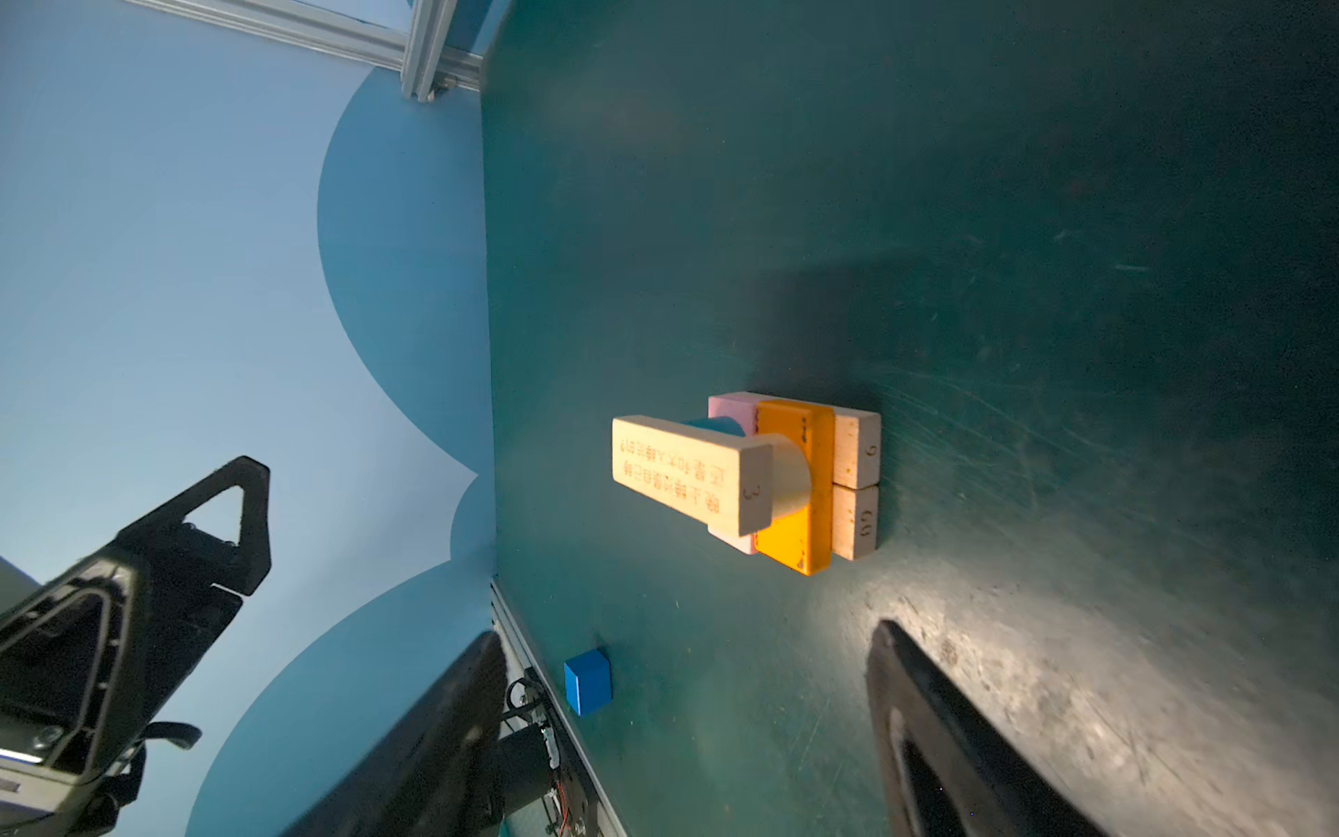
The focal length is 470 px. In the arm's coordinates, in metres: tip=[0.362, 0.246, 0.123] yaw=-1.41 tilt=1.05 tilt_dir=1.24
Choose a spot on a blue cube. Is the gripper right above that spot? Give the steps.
Blue cube: at (588, 675)
Where the gripper would land: (949, 536)
Offset right in the image ≈ -0.271 m
Offset up in the image ≈ -0.182 m
Image right, in the arm's axes = (cos(yaw), sin(yaw)) = (cos(-1.41), sin(-1.41)) = (0.160, -0.987)
Image up, in the arm's axes = (-sin(yaw), cos(yaw)) = (0.987, 0.160)
Move = offset right × image right + offset up × image up = -0.271 × (0.160, -0.987) + (-0.182) × (0.987, 0.160) = (-0.223, 0.238) m
Target = tip + move = (0.362, 0.246) + (-0.223, 0.238) = (0.139, 0.484) m
Length of the move = √((-0.223)² + 0.238²) = 0.326 m
Lined up (within 0.02 m)? 0.326 ≥ 0.02, so no
